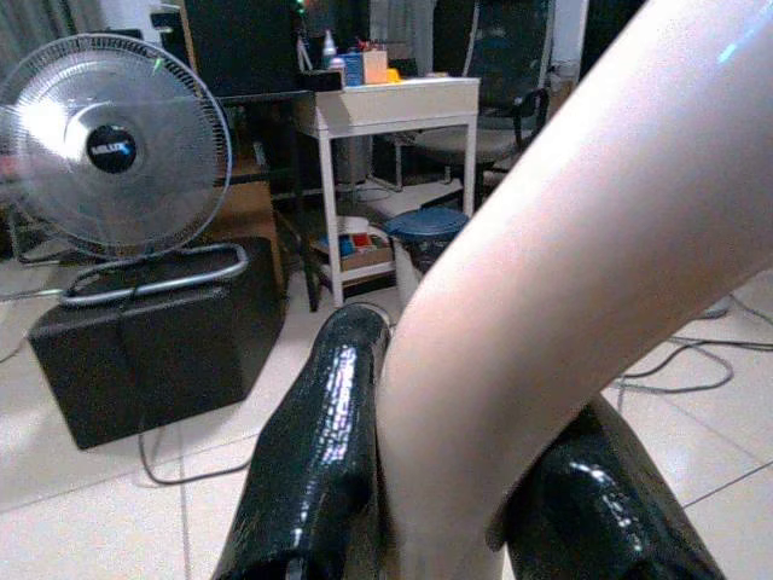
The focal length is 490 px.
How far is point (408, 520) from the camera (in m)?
0.06
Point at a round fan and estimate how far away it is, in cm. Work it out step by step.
Position in the image: (118, 144)
Opposite edges: (102, 34), (133, 257)
Size in pixels = √((133 − 102)² + (257 − 34)²) = 225 px
Physical size ≈ 42.8 cm
Distance from the camera = focal length × physical size ÷ size in pixels = 490 × 42.8 ÷ 225 = 93.2 cm
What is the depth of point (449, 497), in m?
0.06
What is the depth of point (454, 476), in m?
0.06
